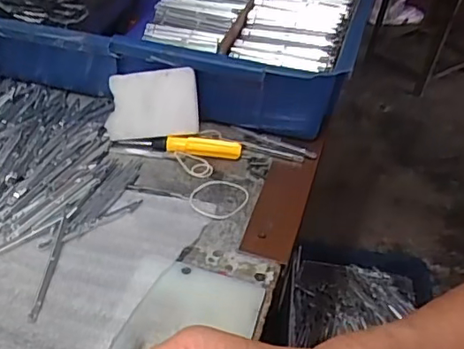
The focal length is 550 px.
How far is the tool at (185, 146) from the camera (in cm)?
51.6
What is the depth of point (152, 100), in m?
0.51
